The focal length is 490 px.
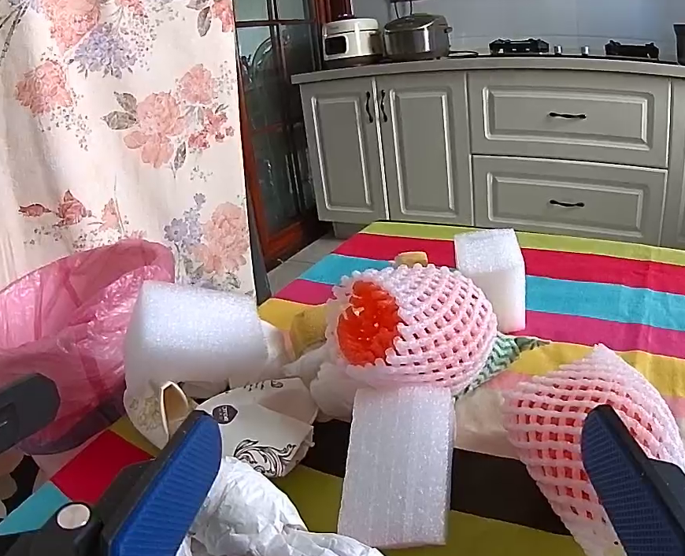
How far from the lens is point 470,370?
27.0cm

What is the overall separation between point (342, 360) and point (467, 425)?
0.102 metres

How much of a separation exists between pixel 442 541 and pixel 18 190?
587 millimetres

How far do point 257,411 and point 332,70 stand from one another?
189.8cm

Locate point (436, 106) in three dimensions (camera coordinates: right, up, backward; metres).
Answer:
(0.350, 0.662, -1.762)

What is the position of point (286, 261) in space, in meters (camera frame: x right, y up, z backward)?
(-0.255, 0.074, -2.218)

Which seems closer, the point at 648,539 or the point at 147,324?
the point at 648,539

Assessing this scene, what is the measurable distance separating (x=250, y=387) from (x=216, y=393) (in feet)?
0.083

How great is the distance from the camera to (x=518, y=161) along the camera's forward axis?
1682 mm

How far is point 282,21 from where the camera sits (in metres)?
2.148

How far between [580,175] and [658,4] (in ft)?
3.069

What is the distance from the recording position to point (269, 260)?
2218 millimetres

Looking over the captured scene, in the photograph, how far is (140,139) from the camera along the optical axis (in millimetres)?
639

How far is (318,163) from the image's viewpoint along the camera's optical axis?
2176mm

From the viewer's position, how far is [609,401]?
0.205m

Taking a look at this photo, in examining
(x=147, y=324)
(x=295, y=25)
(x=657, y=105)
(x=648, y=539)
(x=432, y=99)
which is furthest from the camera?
(x=295, y=25)

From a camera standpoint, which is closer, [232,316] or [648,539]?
[648,539]

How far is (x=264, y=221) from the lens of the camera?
227.9cm

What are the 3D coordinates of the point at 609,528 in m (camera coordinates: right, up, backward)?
(0.114, -0.111, -0.169)

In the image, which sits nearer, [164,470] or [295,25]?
[164,470]

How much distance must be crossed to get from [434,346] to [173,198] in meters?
0.573

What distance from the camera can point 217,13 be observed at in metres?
0.705

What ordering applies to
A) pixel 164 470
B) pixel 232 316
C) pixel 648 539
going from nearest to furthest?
pixel 648 539
pixel 164 470
pixel 232 316
